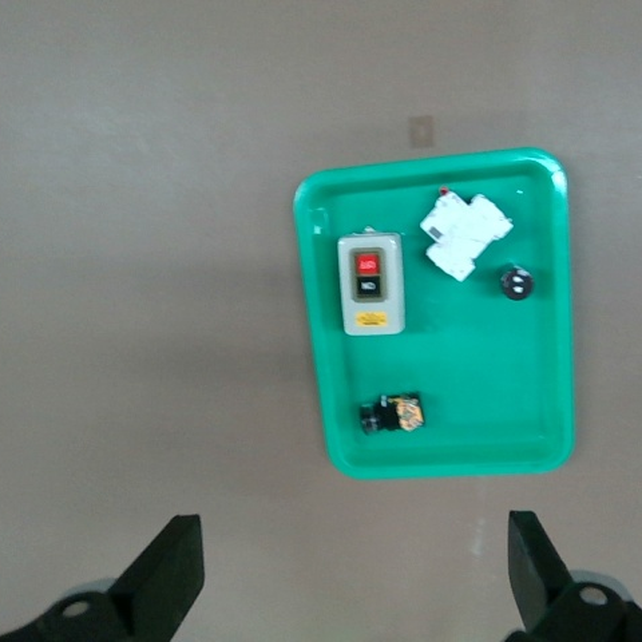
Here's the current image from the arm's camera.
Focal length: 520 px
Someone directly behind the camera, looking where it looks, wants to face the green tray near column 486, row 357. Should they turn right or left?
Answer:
right
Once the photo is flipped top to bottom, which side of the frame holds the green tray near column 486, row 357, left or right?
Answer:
right
